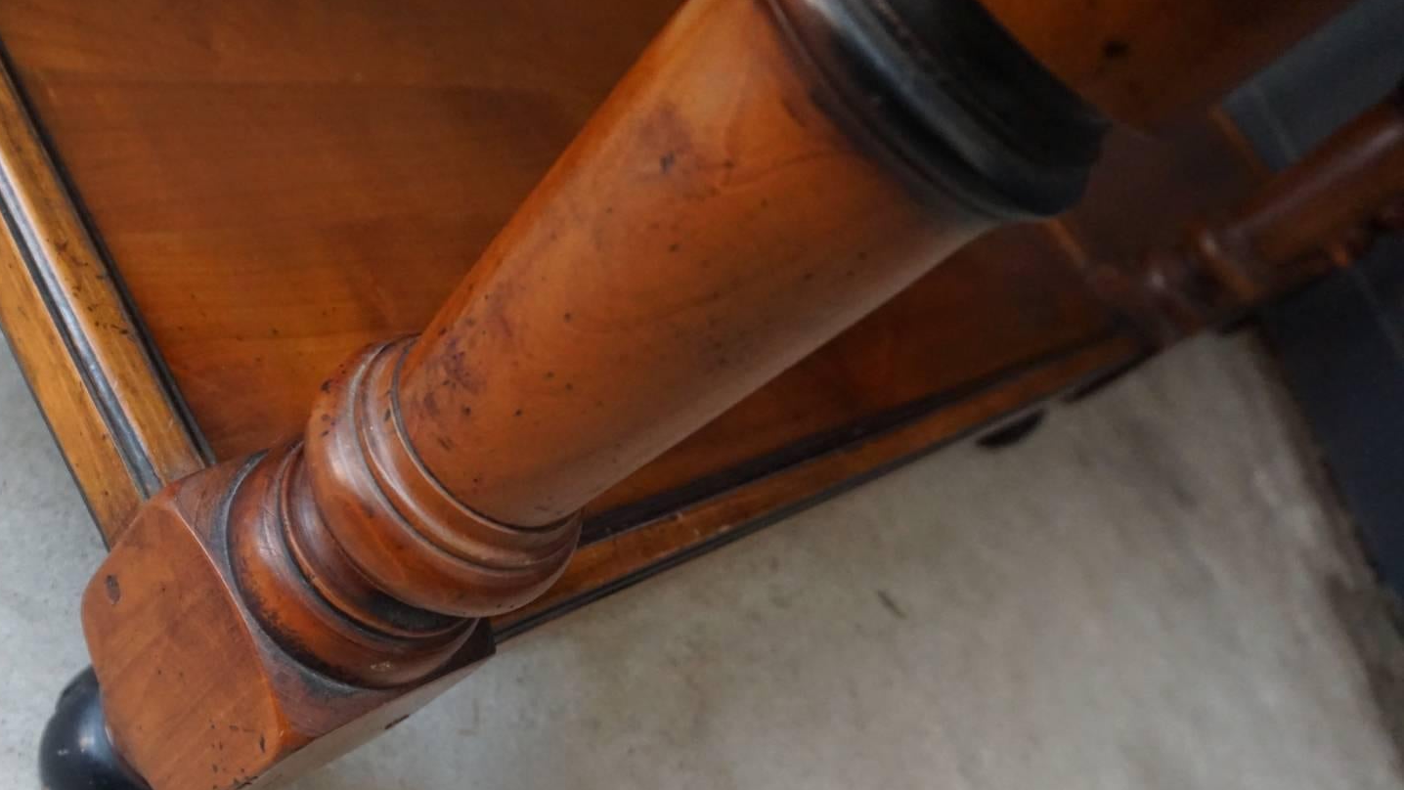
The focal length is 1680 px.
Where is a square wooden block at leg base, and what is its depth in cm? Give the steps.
Position in the image: (218, 666)
Opposite edges: (109, 553), (316, 768)
Size in the image = sqrt((316 - 109)**2 + (768 - 553)**2) = 298 px
Real size ~ 8.7 cm
Distance = focal length * real size / size in the image = 1680 * 8.7 / 298 = 49.0 cm
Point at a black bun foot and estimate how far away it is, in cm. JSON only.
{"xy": [108, 785], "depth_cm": 56.1}
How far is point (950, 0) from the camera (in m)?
0.313
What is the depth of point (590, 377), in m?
0.376
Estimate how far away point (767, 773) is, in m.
0.760
